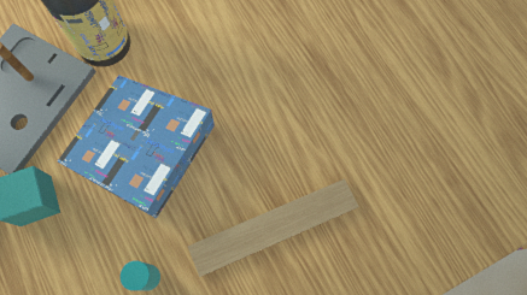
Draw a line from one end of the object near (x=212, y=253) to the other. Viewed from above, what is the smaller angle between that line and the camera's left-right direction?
24°

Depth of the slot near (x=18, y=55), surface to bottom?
0.4cm

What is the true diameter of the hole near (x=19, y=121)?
1.9cm

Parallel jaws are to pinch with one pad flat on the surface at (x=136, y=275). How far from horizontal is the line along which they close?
90°

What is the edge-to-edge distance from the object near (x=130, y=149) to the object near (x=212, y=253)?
4.7cm

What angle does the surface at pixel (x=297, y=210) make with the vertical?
90°

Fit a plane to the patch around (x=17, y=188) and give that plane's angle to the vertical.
90°

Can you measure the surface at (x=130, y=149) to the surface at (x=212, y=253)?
13.9cm

